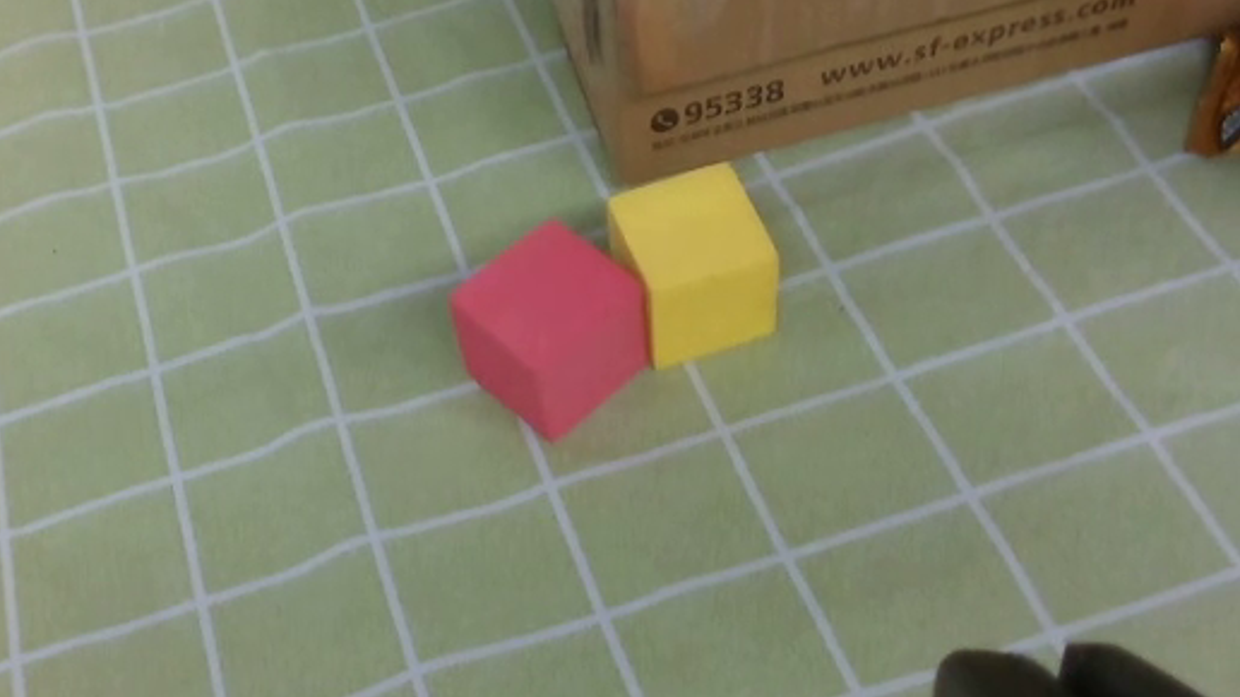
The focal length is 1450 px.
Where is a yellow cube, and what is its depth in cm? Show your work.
Location: (693, 263)
Edges: (670, 178), (727, 349)
Size in pixels = √((727 − 670)² + (349 − 178)²) = 180 px
Real size ≈ 5.2 cm
Distance from the camera = focal length × real size ÷ size in pixels = 1450 × 5.2 ÷ 180 = 41.9 cm
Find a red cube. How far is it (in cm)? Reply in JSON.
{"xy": [549, 330], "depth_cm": 38.9}
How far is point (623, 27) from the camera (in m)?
0.41
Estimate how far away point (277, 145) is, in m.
0.50
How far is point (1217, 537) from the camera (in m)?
0.37
